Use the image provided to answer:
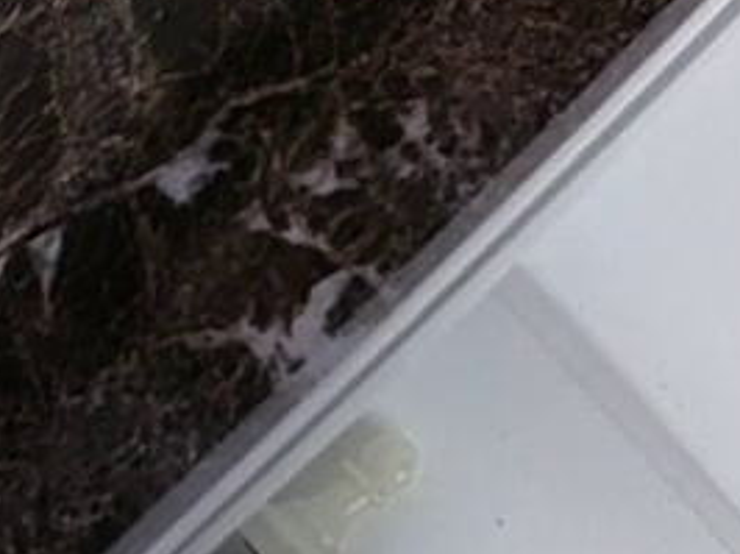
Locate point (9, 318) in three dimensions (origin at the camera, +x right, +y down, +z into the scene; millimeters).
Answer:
(-51, 6, 130)

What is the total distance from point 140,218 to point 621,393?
7.1 centimetres

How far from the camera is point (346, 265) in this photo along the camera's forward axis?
0.130 m

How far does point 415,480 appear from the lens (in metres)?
0.127

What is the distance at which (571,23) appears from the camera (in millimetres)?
131

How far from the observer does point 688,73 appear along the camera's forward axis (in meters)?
0.127

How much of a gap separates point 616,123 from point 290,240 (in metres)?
0.048

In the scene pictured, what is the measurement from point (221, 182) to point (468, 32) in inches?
1.59

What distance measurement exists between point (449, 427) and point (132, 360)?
4.5 centimetres

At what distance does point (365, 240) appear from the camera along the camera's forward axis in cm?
13.0

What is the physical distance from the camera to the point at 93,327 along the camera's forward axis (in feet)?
0.427

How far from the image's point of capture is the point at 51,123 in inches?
5.09

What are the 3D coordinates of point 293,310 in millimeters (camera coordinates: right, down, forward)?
(-10, 5, 130)

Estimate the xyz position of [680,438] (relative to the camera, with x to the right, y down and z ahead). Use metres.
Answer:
(0.043, 0.022, 0.128)

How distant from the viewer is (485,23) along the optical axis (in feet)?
0.428

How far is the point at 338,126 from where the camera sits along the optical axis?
13.0 cm

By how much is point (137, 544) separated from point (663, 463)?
7.5 centimetres
